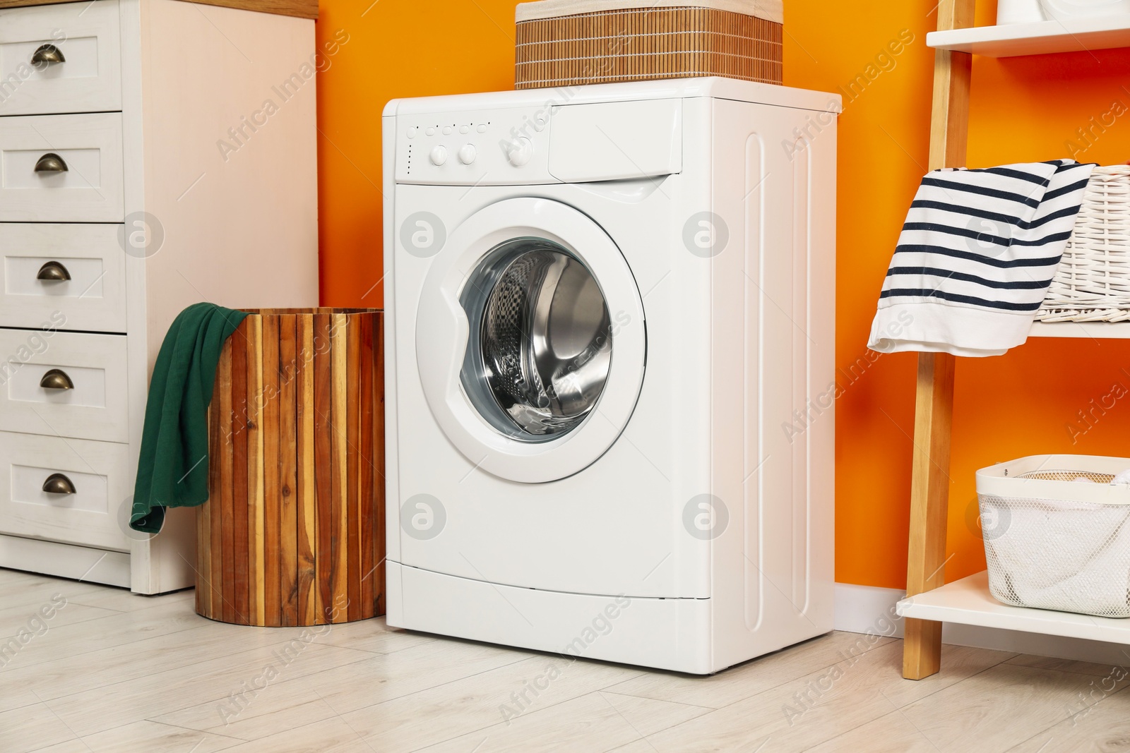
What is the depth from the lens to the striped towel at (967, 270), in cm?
436.1
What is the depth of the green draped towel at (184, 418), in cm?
475.9
